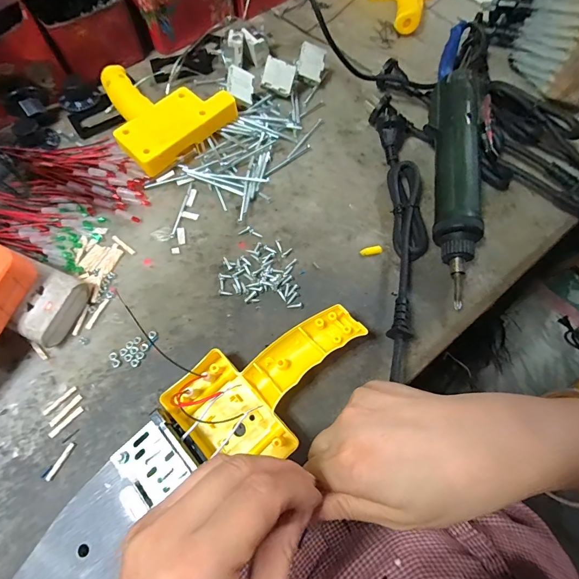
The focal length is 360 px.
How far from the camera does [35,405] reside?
28.9cm

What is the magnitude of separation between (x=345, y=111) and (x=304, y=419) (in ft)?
1.189

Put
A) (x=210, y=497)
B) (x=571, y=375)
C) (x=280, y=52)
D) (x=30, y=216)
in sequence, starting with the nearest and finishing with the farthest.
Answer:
(x=210, y=497), (x=30, y=216), (x=280, y=52), (x=571, y=375)

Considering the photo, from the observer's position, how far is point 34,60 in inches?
16.07

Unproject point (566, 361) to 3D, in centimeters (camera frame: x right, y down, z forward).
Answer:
(88.8, 23.3, 114.8)

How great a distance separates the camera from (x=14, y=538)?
24.6cm

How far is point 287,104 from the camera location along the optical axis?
0.442m

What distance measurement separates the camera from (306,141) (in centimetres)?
42.0

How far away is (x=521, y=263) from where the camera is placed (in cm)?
35.4

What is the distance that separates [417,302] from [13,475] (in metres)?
0.365

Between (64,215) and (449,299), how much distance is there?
39.1 centimetres

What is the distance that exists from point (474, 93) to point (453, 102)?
23 mm

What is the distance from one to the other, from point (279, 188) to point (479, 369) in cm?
85.9

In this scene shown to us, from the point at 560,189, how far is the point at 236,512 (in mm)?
429

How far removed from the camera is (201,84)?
0.457m

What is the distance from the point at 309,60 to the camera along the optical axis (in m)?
0.438

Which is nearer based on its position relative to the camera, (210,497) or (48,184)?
(210,497)

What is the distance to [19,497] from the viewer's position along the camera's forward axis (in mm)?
258

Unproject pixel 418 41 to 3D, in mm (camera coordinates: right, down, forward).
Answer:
(176, -338, 510)

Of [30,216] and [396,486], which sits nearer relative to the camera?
[396,486]

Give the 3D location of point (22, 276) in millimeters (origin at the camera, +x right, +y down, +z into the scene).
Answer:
(-219, -10, 288)

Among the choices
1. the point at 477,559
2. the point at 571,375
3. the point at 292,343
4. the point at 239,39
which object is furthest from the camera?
the point at 571,375
